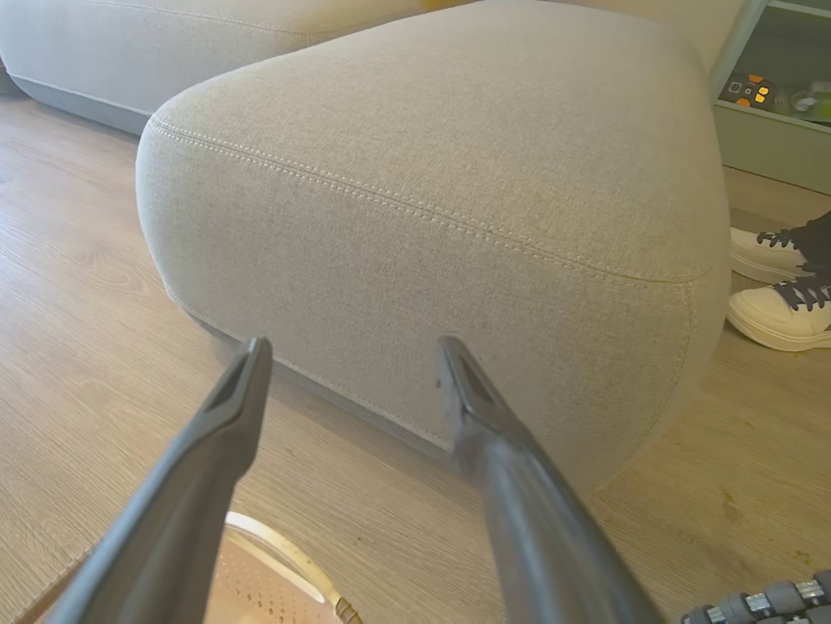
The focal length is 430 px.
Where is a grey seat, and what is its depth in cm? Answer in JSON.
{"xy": [438, 172], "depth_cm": 31.8}
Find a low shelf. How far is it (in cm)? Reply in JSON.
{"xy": [811, 129], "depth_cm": 108.9}
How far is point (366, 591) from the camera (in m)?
0.421
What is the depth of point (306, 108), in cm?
38.2
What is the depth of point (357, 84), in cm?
41.1
